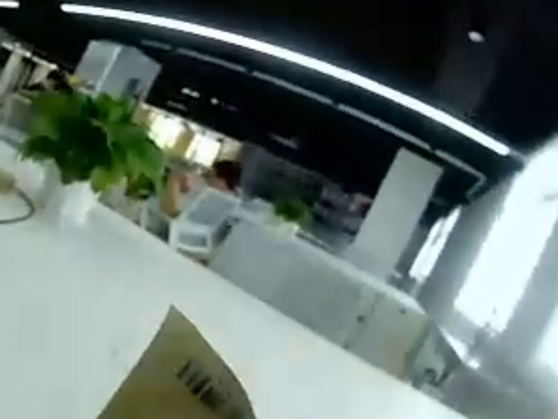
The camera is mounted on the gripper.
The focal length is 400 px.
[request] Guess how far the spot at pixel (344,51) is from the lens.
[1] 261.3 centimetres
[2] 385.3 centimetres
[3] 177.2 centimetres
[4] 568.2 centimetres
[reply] 2
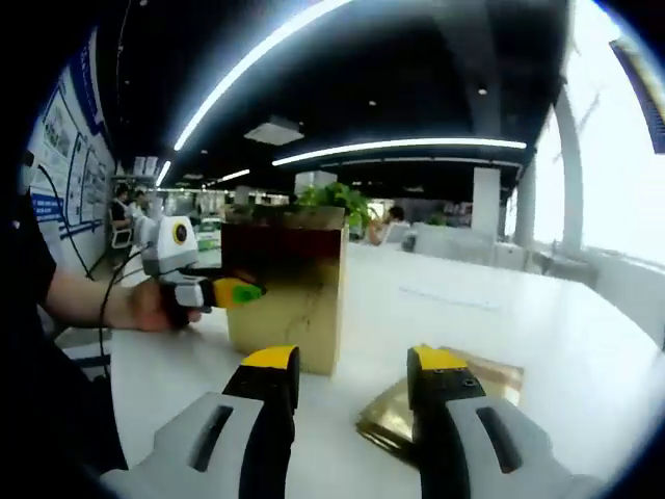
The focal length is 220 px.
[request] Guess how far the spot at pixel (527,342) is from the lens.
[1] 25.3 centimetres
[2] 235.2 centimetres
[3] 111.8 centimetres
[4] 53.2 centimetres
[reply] 1
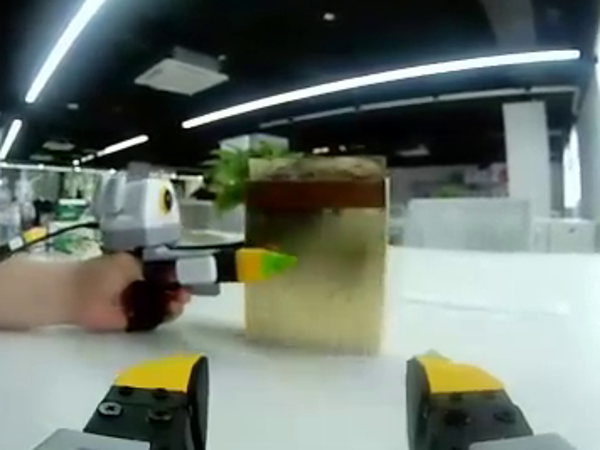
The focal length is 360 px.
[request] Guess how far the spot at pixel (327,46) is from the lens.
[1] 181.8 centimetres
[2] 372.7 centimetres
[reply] 2
